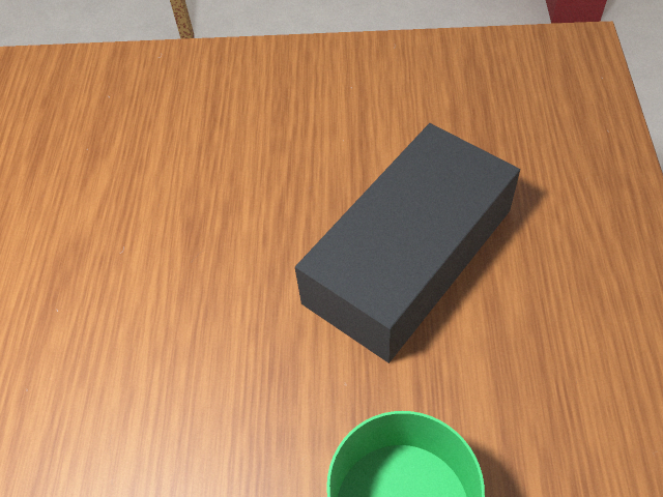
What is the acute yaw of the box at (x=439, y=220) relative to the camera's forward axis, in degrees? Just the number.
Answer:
43
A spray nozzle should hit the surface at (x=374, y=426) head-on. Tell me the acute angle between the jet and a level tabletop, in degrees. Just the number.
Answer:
1
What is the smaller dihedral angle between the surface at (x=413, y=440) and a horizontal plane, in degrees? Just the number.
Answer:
88
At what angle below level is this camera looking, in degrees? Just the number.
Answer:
56
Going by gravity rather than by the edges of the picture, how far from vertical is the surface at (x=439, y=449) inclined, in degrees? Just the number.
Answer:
2
